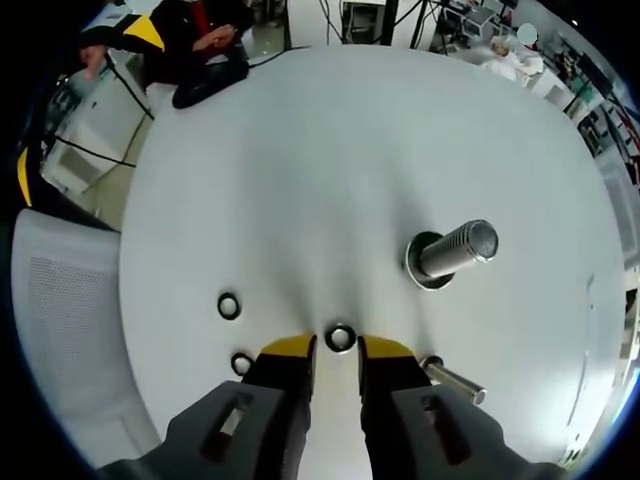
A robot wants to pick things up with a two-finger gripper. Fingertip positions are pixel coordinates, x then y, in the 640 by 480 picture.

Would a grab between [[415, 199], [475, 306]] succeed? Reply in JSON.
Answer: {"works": true}

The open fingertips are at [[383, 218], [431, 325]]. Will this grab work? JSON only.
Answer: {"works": false, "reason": "slips"}

